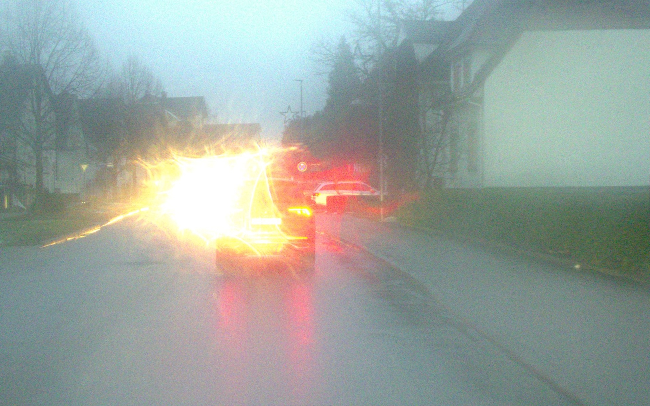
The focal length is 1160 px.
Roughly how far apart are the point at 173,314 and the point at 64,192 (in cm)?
3893

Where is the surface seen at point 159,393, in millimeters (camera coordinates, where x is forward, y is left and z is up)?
(8530, 1197, -1426)

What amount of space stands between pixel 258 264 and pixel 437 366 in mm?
10133

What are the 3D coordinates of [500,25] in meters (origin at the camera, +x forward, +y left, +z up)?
(44.78, -6.85, 6.66)

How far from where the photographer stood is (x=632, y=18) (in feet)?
139

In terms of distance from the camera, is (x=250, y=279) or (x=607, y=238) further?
(x=250, y=279)

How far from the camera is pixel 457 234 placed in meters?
29.3

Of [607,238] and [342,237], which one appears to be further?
[342,237]

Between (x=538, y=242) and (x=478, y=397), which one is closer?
(x=478, y=397)

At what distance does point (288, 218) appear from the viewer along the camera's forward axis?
789 inches

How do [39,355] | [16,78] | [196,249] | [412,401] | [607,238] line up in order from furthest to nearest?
1. [16,78]
2. [196,249]
3. [607,238]
4. [39,355]
5. [412,401]

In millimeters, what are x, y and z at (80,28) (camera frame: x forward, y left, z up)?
(51136, 10666, 7466)

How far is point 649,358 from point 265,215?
36.1 ft

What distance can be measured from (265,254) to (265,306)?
901 millimetres

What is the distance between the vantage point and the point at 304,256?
1998 centimetres

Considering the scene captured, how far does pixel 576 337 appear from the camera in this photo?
447 inches

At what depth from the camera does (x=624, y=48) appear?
138ft

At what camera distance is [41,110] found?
49.6 meters

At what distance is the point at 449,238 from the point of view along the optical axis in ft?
95.4

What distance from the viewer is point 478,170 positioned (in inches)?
1767

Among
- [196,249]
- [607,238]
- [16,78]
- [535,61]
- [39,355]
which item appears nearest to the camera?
[39,355]

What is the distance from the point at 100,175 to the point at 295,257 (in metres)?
56.1

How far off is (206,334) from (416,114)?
30804 mm
